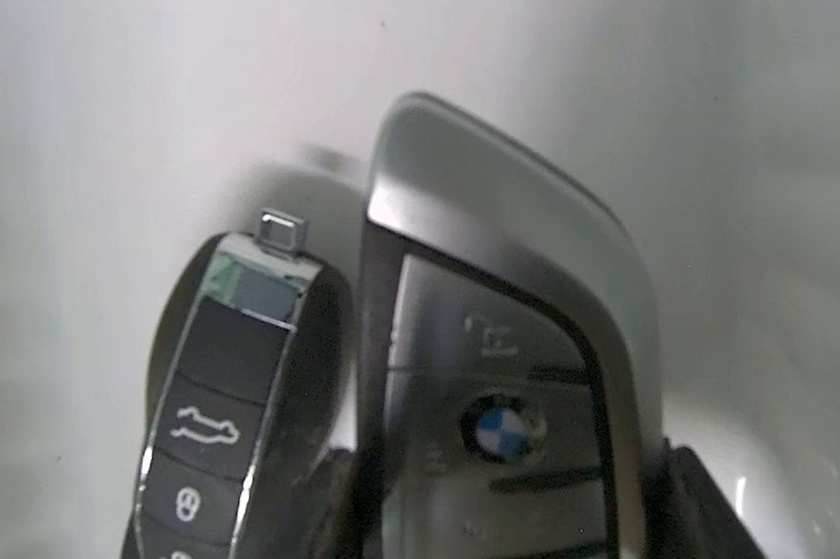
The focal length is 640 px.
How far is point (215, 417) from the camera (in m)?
0.098
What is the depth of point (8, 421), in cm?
11.8
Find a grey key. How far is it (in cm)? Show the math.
Pixel: (464, 328)
Edges: (394, 311), (560, 326)
Apparent span = √((560 - 394)² + (326 - 311)²) = 167 px
Real span ≈ 2.1 cm
Depth = focal length · real span / apparent span = 640 · 2.1 / 167 = 8.0 cm
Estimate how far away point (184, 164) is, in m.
0.111
